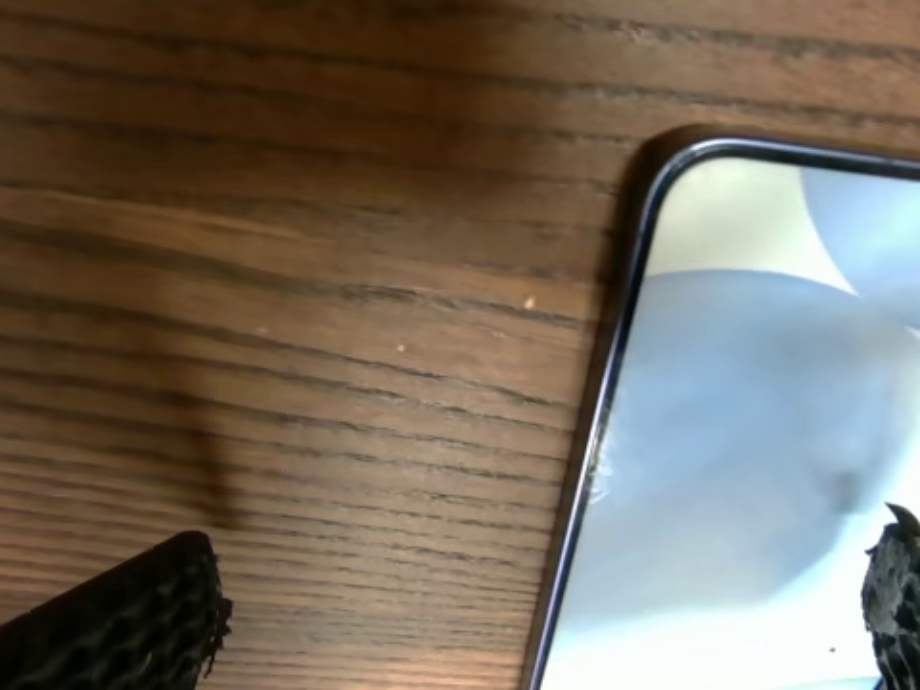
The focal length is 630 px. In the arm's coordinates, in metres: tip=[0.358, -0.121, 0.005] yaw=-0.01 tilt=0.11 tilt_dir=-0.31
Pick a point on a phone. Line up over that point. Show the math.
Phone: pixel (869, 322)
Spot straight below the gripper: (509, 507)
Offset right in the picture ≈ 0.053 m
Offset up in the picture ≈ 0.037 m
Picture right, in the arm's axes = (cos(yaw), sin(yaw)) = (cos(-0.01), sin(-0.01)) = (1.000, -0.010)
Picture up, in the arm's axes = (-sin(yaw), cos(yaw)) = (0.010, 1.000)
Move = offset right × picture right + offset up × picture up = 0.053 × (1.000, -0.010) + 0.037 × (0.010, 1.000) = (0.053, 0.036) m
Target = tip + move = (0.358, -0.121) + (0.053, 0.036) = (0.411, -0.085) m
Length of the move = √(0.053² + 0.036²) = 0.064 m
Already lined up (within 0.02 m)? 0.064 ≥ 0.02, so no
